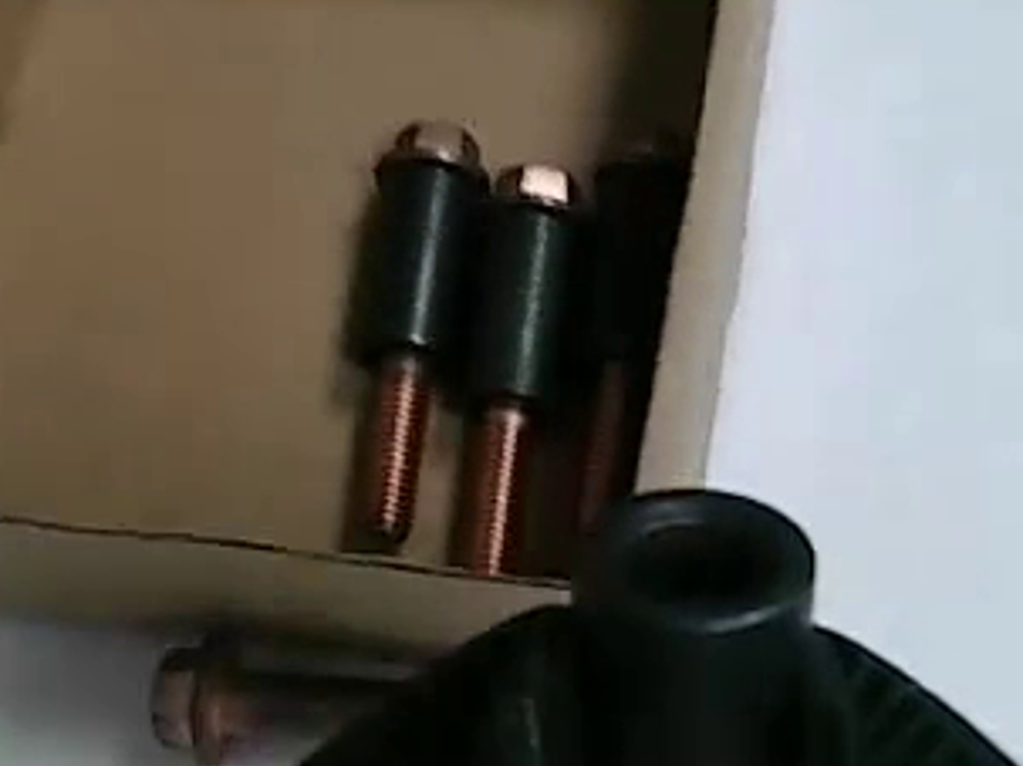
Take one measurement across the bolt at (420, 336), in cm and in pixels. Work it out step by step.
True span ≈ 1.8 cm
Endpoints: (356, 326), (456, 343)
Span in pixels = √((456 - 356)² + (343 - 326)²) = 101 px
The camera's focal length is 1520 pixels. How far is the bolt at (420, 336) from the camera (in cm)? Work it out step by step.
Distance from the camera = focal length × true span / span in pixels = 1520 × 1.8 / 101 = 27.1 cm
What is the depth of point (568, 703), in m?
0.132
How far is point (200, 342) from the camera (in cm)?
28.4
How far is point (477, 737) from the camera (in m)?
0.118
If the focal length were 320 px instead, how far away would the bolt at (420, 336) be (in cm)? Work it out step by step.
Distance from the camera = focal length × true span / span in pixels = 320 × 1.8 / 101 = 5.7 cm
